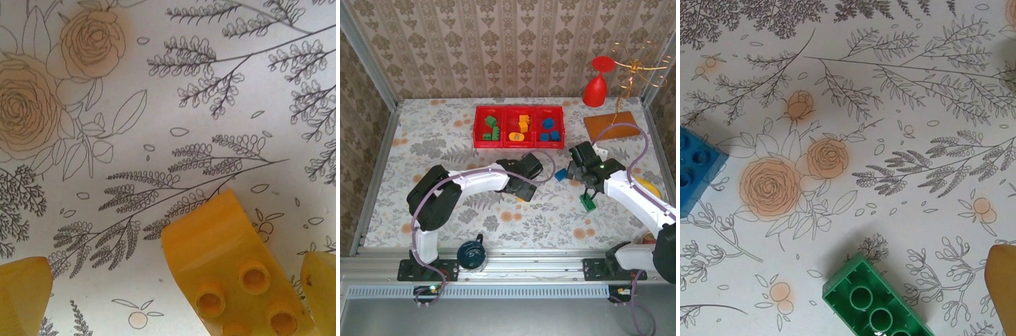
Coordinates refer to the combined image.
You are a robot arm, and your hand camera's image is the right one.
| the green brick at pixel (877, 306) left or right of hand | Right |
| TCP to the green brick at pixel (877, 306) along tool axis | 5.0 centimetres |
